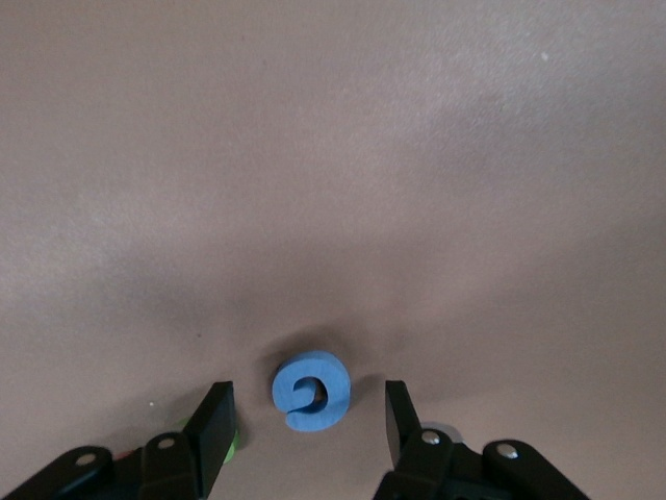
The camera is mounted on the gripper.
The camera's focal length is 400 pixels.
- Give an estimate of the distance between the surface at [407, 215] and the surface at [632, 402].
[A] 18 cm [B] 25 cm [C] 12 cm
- [C]
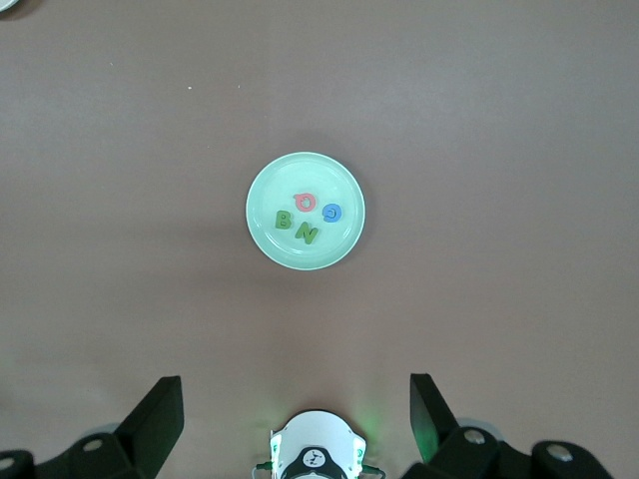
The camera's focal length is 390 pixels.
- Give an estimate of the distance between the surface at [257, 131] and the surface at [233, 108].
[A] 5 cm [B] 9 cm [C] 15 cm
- [A]
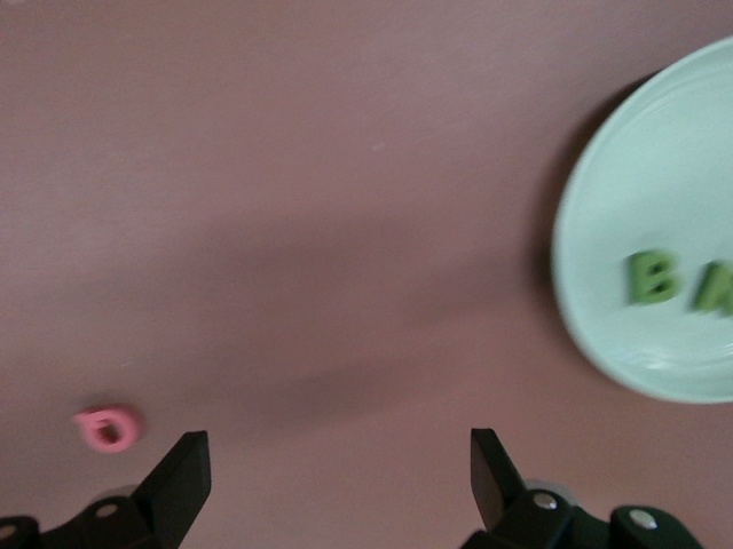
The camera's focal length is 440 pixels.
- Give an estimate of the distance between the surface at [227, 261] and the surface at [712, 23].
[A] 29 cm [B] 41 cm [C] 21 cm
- [A]
